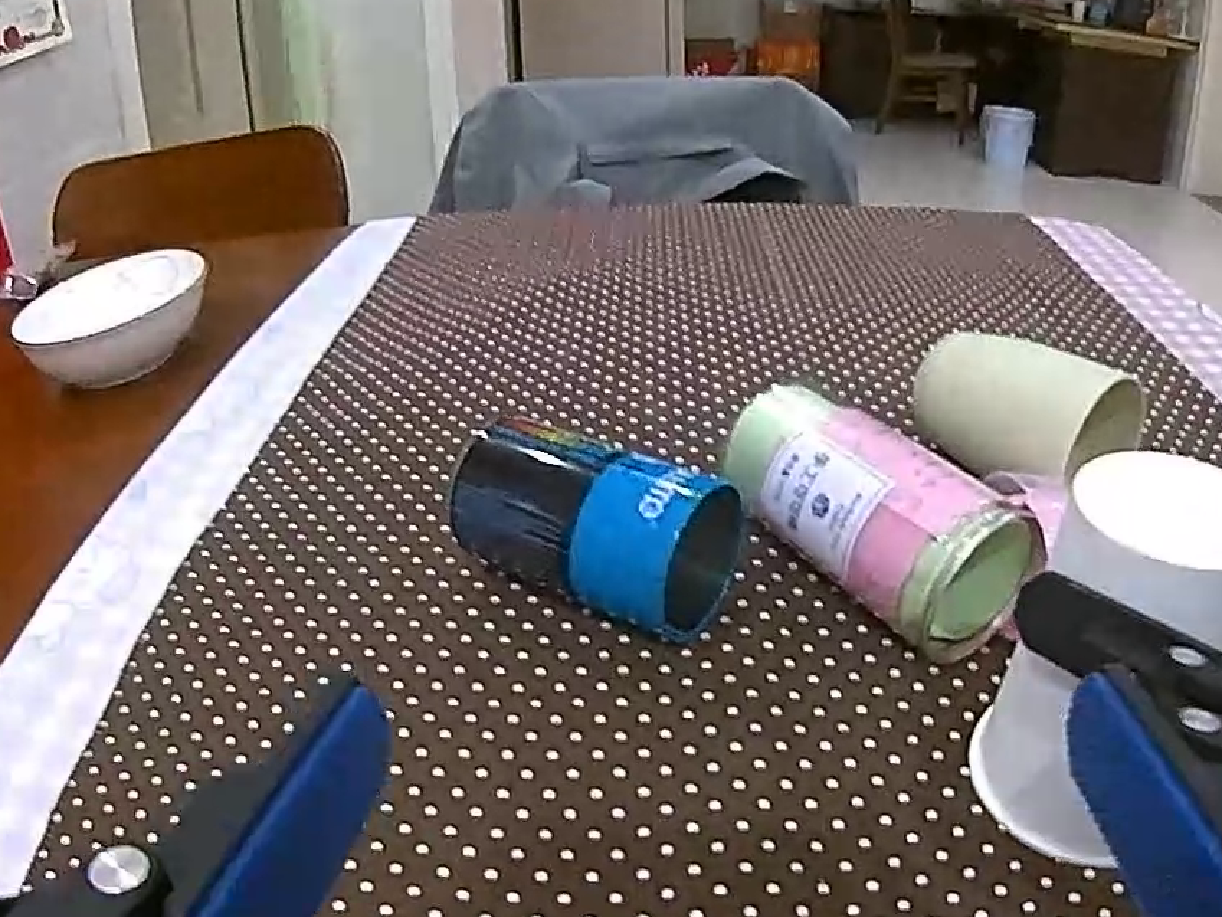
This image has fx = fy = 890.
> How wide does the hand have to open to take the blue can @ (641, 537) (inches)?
Maybe 2.3 in.
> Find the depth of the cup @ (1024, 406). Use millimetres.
About 396 mm from the camera.
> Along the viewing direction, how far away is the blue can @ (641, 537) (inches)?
I'd say 12.5 in.
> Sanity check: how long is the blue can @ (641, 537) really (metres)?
0.122 m or so.
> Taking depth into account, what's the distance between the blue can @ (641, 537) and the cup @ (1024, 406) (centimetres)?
They're about 19.3 cm apart.
